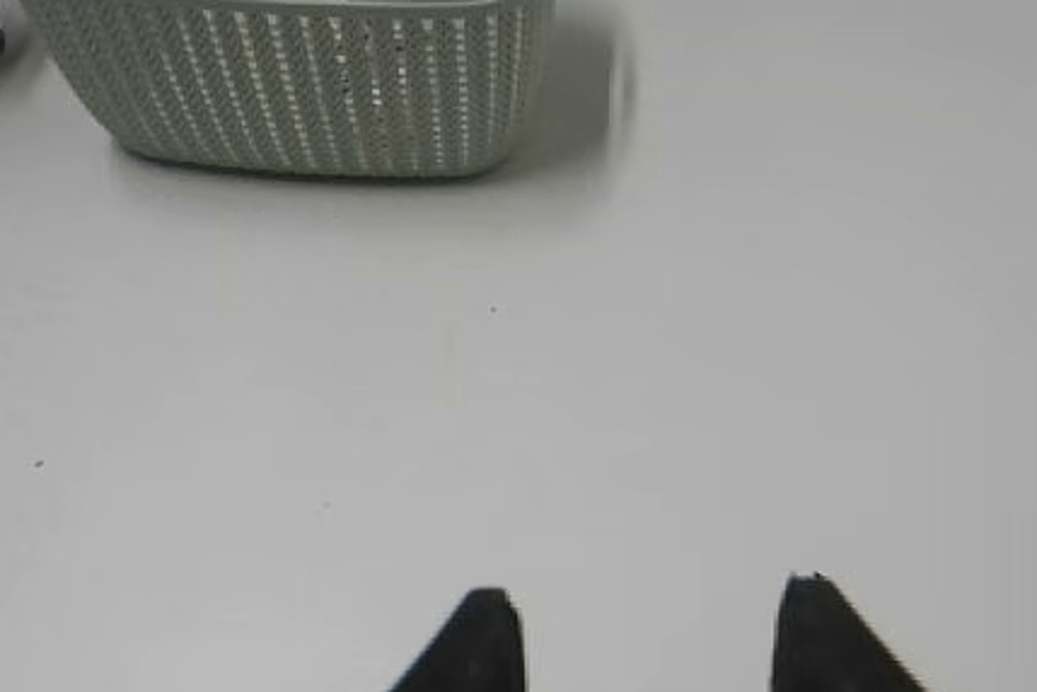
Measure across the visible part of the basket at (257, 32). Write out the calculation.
Actual size: about 18.6 cm
Opposite edges: (42, 35), (547, 35)
Size in pixels = 547 - 42 = 505 px
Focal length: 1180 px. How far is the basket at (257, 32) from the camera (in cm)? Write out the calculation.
Depth = focal length * actual size / size in pixels = 1180 * 18.6 / 505 = 43.5 cm
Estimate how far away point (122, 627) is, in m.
0.367
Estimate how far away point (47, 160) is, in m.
0.496
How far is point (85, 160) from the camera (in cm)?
49.7
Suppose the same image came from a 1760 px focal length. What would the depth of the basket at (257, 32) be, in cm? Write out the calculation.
Depth = focal length * actual size / size in pixels = 1760 * 18.6 / 505 = 64.8 cm
